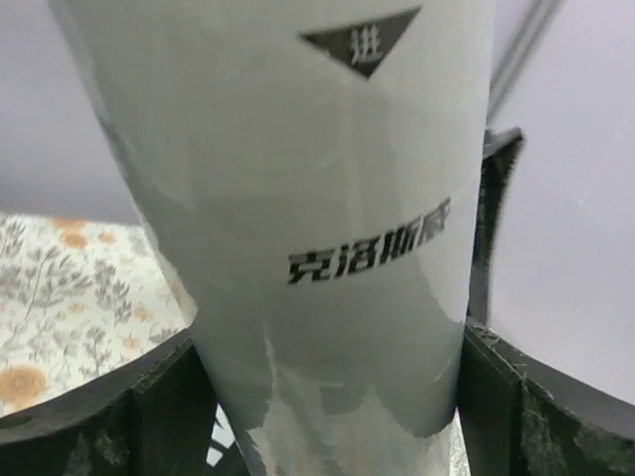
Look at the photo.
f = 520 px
The picture puts the surface at <519, 464> at a depth of nine centimetres.
The 3D distance between the surface at <459, 455> and the surface at <220, 387> comes to fifty-two centimetres.
The distance from the camera to the surface at <573, 74> is seventy-three centimetres.
From the lens, the surface at <220, 387> is about eleven centimetres away.
